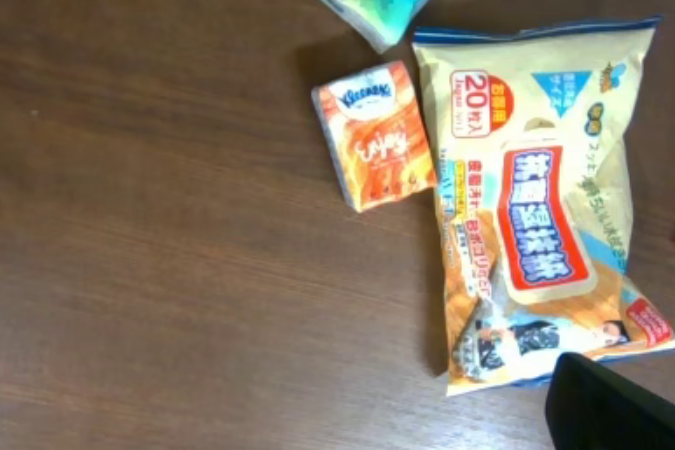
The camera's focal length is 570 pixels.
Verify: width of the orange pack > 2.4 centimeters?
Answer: yes
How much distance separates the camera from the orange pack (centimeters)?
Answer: 31.1
